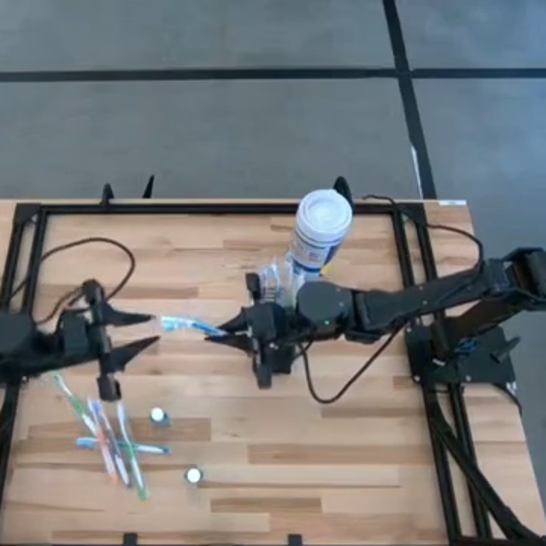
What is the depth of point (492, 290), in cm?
65.6
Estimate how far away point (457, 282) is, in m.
0.683
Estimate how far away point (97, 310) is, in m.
0.734
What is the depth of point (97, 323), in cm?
71.5
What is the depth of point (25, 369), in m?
0.702
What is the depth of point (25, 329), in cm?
63.5
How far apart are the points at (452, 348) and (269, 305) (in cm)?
41.0
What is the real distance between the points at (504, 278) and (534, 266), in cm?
6.5
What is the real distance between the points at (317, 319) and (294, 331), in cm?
7.3
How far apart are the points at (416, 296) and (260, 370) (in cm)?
25.4
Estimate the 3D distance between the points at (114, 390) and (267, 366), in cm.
22.9
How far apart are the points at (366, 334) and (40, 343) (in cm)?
47.2
